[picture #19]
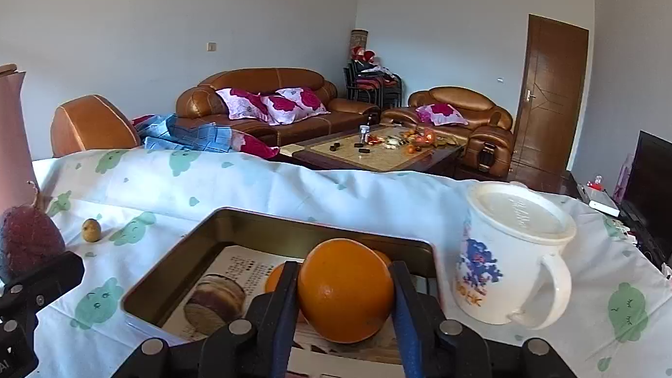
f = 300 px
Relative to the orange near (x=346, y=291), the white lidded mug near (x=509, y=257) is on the right in the image.
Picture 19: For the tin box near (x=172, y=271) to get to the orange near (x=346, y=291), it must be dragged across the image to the right.
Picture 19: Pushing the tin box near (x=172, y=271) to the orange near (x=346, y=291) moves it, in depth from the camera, closer
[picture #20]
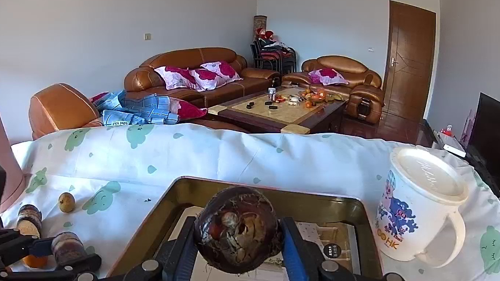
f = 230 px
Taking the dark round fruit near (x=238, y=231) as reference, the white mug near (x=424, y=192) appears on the right side in the photo.
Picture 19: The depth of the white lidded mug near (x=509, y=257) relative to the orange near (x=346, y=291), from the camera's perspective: farther.
